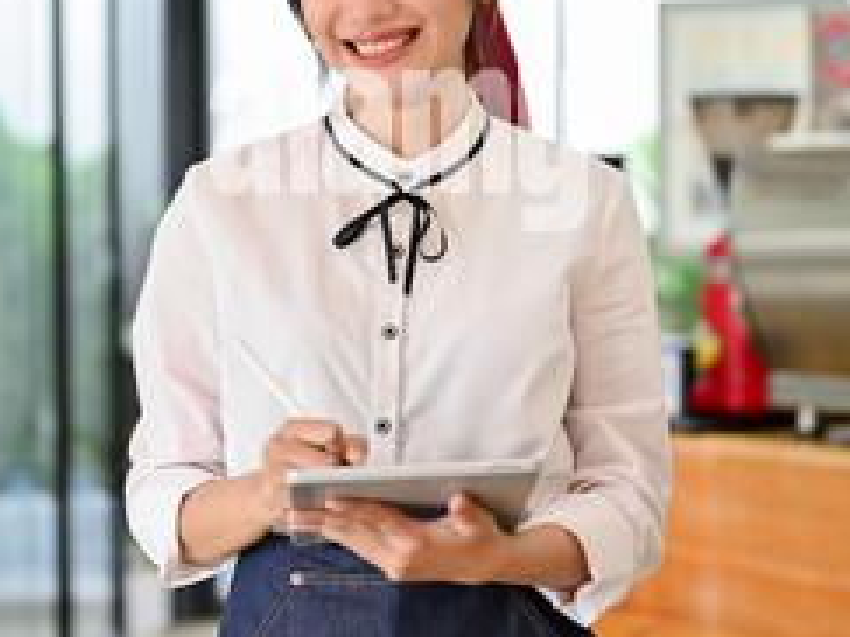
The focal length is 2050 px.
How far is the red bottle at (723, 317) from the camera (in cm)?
226.2
